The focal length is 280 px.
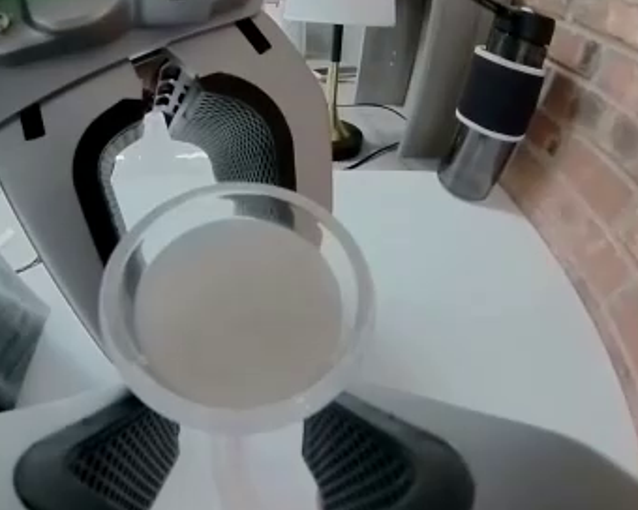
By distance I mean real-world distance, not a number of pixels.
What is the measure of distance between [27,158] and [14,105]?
0.01 meters

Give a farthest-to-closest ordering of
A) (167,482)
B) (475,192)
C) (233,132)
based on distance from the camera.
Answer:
(475,192) > (167,482) > (233,132)

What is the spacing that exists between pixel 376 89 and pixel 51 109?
2.329ft

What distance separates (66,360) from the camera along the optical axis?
0.18m

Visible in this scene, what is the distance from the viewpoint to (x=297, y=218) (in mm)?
82

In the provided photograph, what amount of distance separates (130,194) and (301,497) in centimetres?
38.6

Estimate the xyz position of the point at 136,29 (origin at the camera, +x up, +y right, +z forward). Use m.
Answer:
(0.063, -0.046, 0.054)

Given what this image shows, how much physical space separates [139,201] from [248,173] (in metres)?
0.29

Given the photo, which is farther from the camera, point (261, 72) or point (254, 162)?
point (254, 162)

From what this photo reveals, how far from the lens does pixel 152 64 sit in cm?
6.8

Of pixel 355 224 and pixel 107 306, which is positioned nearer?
pixel 107 306

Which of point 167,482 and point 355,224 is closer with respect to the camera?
point 167,482

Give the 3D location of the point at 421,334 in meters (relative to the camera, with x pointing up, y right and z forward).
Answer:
(-0.071, 0.094, 0.262)

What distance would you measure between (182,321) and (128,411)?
3.1 centimetres

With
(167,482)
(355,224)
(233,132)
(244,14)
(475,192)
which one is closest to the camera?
(244,14)

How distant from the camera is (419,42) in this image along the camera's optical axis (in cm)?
55.4

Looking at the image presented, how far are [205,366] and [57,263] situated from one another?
5.2 cm

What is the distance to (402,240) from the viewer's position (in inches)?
13.19

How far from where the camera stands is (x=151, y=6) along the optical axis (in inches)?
1.96

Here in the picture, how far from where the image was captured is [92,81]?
0.05 m

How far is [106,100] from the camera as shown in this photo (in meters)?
0.06

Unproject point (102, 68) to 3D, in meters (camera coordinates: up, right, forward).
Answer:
(0.051, -0.055, 0.052)

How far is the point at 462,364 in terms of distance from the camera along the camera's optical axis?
248 millimetres
